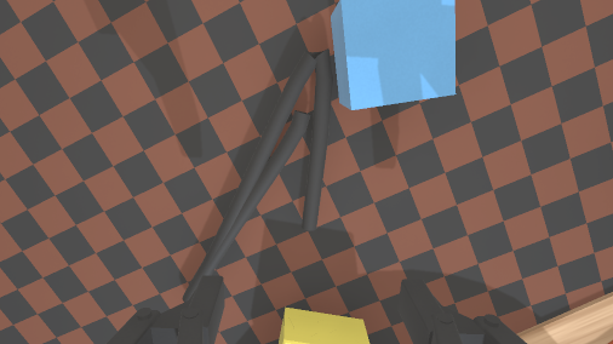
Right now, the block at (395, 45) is 9 cm from the gripper tips.
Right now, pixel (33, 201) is 13 cm from the gripper tips.
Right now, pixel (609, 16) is 15 cm from the gripper tips.
